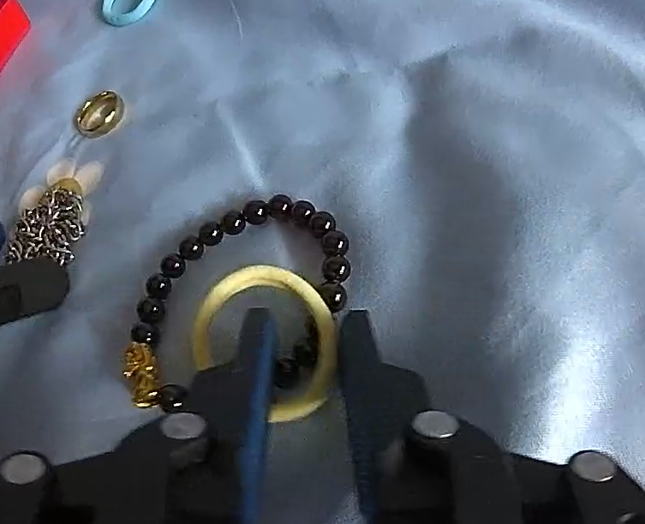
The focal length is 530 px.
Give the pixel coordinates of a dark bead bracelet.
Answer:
(257,211)

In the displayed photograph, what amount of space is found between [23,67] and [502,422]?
303mm

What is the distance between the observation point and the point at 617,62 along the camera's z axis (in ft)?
0.469

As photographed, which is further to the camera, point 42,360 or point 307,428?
point 42,360

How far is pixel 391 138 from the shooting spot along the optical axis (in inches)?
6.26

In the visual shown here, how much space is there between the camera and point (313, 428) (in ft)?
0.378

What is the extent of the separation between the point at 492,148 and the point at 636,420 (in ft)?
0.273

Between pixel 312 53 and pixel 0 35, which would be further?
pixel 0 35

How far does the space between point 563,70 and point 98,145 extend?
0.589 ft

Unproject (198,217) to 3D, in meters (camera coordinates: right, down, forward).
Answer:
(-0.040, -0.014, 0.165)

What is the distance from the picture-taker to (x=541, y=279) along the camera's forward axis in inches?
4.51

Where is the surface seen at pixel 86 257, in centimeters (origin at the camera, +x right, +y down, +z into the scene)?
(-8.2, 0.0, 17.1)

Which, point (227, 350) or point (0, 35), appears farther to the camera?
point (0, 35)

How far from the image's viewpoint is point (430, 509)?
70 mm

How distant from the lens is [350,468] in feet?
0.351

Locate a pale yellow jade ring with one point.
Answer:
(224, 293)

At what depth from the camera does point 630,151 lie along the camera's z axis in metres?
0.128

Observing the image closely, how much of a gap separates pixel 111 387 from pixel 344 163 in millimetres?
96

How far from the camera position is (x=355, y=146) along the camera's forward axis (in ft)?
0.529
